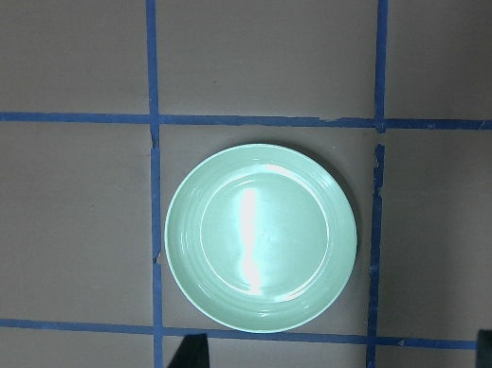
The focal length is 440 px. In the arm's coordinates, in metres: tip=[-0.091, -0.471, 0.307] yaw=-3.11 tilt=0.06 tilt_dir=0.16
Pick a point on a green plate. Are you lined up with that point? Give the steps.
Green plate: at (259, 236)
Spot straight below the gripper: (333, 206)
Offset right in the picture ≈ -0.081 m
Offset up in the picture ≈ -0.034 m
Picture right, in the arm's axes = (cos(yaw), sin(yaw)) = (cos(-3.11), sin(-3.11)) = (-1.000, -0.032)
Picture up, in the arm's axes = (-sin(yaw), cos(yaw)) = (0.032, -1.000)
Move = offset right × picture right + offset up × picture up = -0.081 × (-1.000, -0.032) + (-0.034) × (0.032, -1.000) = (0.080, 0.037) m
New position = tip + move = (-0.091, -0.471) + (0.080, 0.037) = (-0.011, -0.434) m
Distance to move = √(0.080² + 0.037²) = 0.088 m
Lined up (within 0.02 m)? 0.088 ≥ 0.02, so no
